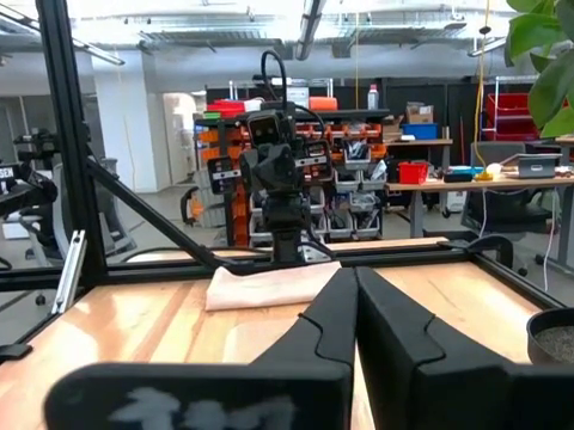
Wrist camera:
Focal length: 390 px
Relative to the camera, the spot at [319, 216] sits at a depth of 2.17 metres.
Measured in 3D, the distance from the spot at [319, 216] to the spot at [49, 354] is 1.74 metres.
From the lens, the spot at [341, 142] is about 2.06 metres away.
Taking depth into account, the spot at [538, 192] and the spot at [341, 142] are 1.67 metres apart.
Relative to the camera, the spot at [538, 192] sits at a depth of 2.68 metres.
The distance of the spot at [427, 122] from the spot at [502, 96] is about 0.81 metres.
In camera coordinates, the spot at [323, 72] has a depth of 4.33 metres.
The spot at [49, 354] is at a depth of 0.51 metres.
